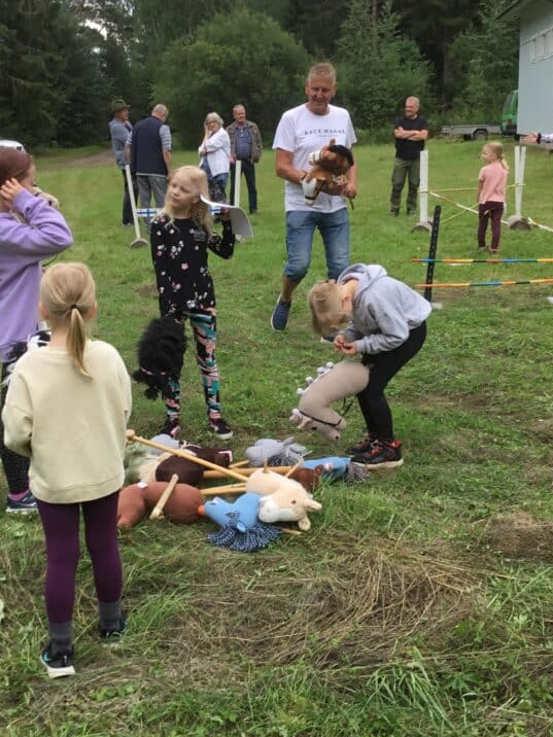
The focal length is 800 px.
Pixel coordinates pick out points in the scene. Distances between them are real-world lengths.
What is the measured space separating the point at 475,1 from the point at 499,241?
3378 cm

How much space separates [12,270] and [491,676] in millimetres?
2555

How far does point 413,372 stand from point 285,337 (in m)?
1.36

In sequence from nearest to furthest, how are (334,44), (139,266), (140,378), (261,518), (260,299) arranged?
1. (261,518)
2. (140,378)
3. (260,299)
4. (139,266)
5. (334,44)

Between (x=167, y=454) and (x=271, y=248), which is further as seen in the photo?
(x=271, y=248)

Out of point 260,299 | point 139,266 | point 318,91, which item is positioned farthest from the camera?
point 139,266

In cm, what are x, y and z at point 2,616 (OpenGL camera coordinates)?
(-103, -93, -299)

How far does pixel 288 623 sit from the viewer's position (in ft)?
9.52

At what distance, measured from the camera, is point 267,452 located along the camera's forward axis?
4.13 meters

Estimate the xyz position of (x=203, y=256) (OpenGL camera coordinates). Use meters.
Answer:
(-0.40, 0.62, -4.38)

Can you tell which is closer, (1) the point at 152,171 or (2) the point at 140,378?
(2) the point at 140,378

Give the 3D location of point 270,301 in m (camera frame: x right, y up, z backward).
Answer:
(-0.06, 0.68, -8.04)

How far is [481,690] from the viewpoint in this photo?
257 cm

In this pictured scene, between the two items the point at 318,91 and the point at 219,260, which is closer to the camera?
the point at 318,91

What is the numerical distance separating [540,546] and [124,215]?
35.4 ft

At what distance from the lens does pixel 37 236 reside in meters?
3.47

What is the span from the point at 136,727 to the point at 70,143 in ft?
147

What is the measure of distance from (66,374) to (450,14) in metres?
41.4

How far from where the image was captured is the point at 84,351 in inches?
100

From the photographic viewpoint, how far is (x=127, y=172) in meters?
11.3

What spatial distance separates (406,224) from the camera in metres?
11.8

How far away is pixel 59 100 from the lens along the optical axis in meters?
35.4

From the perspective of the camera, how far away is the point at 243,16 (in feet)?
109
